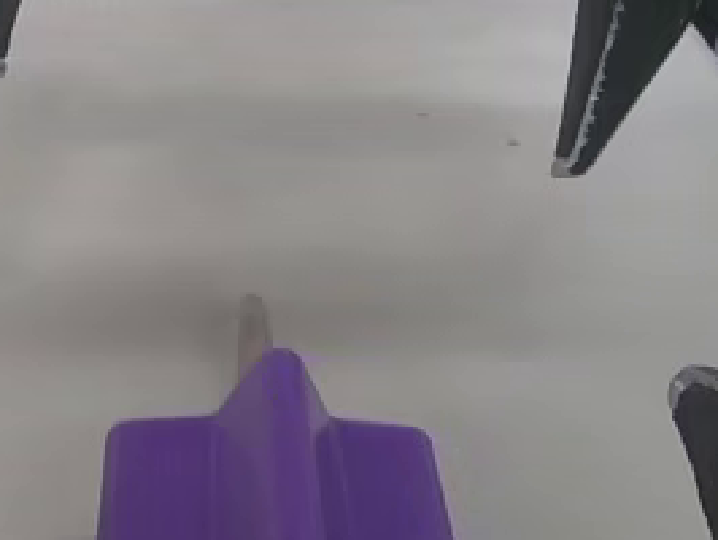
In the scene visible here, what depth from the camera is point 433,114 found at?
201 mm

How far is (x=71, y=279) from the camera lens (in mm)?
152

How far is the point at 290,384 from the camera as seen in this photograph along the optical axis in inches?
3.94

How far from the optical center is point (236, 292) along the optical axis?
15.4 cm

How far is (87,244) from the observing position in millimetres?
159

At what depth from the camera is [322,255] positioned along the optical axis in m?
0.163

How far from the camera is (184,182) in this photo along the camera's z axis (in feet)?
0.573

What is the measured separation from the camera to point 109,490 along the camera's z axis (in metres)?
0.096
